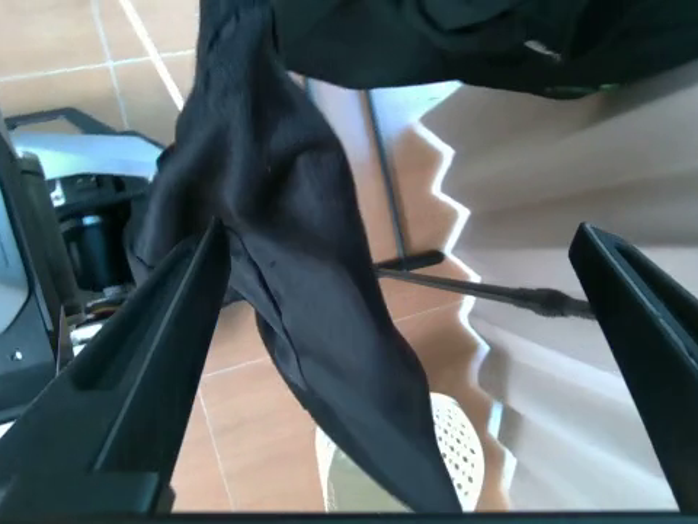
Need the farther of pixel x=410, y=236 and pixel x=563, y=115 from the camera. -> Pixel x=410, y=236.
What's the spatial distance between pixel x=630, y=140 and pixel x=621, y=205? Roughly is fine. -> Approx. 0.1 m.
Is pixel x=246, y=360 at less than 0.9 m from the camera? (Y/N) -> N.
How far off is pixel x=249, y=389 from whoever took this picture? Roughly is fine. -> Approx. 1.3 m.
I'd like to know the distance between pixel x=246, y=360 and pixel x=410, y=236. Roughly is fine. -> Approx. 0.6 m.
Which is the closer of the two, pixel x=381, y=195 or pixel x=630, y=140? -> Pixel x=630, y=140.
Please estimate how far pixel x=381, y=195 lies from pixel x=249, y=389. Roughly is fine. -> Approx. 0.7 m.
distance camera pixel x=621, y=205
Roughly is fine. -> Approx. 0.7 m.
